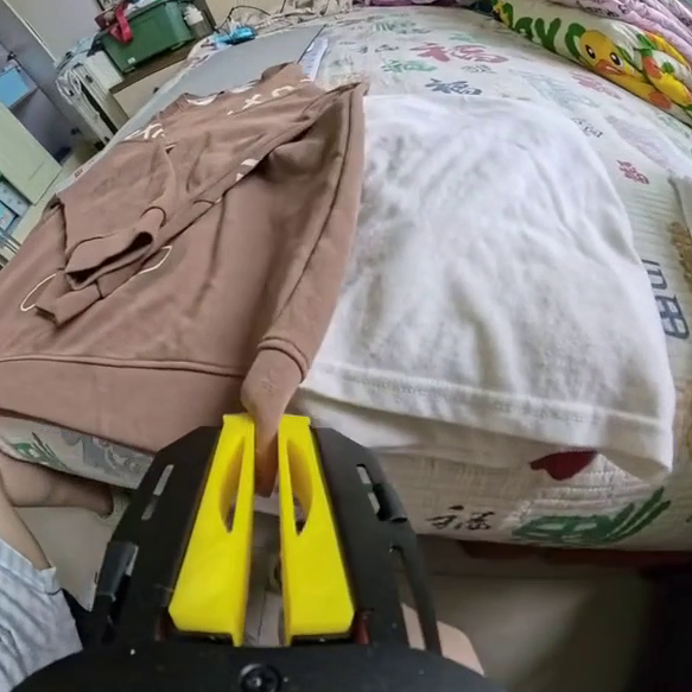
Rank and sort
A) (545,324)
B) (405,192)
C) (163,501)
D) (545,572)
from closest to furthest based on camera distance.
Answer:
1. (163,501)
2. (545,324)
3. (405,192)
4. (545,572)

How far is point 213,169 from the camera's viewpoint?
0.336m

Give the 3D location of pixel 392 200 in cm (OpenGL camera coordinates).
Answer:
(3.5, 10.2, -23.0)

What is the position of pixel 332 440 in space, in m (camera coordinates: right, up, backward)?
(-0.004, -0.029, -0.102)

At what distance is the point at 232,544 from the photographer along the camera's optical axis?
0.062 meters

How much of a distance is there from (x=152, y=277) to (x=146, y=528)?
0.857 ft

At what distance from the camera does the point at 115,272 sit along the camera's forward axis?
11.14 inches

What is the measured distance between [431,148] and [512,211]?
0.286 feet

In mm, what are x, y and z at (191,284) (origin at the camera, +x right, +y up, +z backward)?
(-121, 54, -253)

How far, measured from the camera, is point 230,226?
0.280 meters

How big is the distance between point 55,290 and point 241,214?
0.246 metres

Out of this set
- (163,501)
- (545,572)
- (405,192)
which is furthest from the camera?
(545,572)

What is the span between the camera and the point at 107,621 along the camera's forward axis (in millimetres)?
37

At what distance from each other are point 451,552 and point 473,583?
6.9 centimetres

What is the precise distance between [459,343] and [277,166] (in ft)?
0.842

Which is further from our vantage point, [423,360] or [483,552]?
[483,552]

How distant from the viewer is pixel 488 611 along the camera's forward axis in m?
0.436

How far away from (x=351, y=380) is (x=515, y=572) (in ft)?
1.785

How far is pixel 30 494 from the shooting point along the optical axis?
35.9 centimetres

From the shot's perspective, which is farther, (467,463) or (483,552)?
(483,552)

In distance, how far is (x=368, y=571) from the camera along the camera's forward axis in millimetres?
61

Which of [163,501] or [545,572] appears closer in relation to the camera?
[163,501]

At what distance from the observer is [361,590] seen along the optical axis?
0.184 ft
